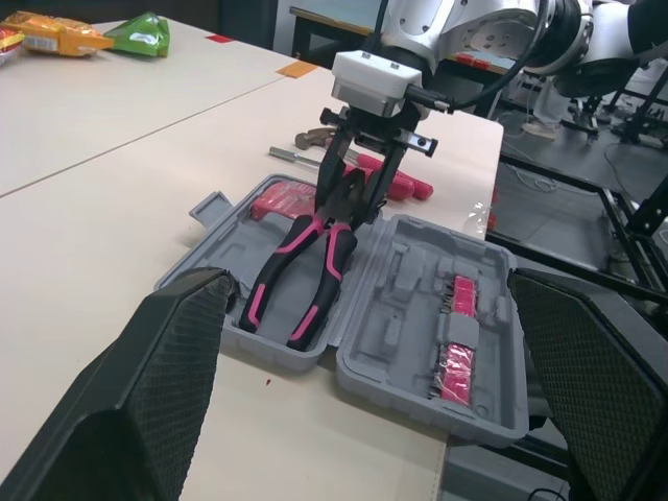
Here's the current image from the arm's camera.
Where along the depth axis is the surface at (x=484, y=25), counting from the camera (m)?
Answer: About 0.315 m
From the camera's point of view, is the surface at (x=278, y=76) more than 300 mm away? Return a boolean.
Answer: True
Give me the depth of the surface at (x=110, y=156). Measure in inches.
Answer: About 16.3 in
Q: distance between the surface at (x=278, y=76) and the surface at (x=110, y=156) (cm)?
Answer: About 39.8 cm
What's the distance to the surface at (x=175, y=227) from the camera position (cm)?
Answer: About 34.6 cm
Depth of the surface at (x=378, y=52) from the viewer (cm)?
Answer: About 31.4 cm
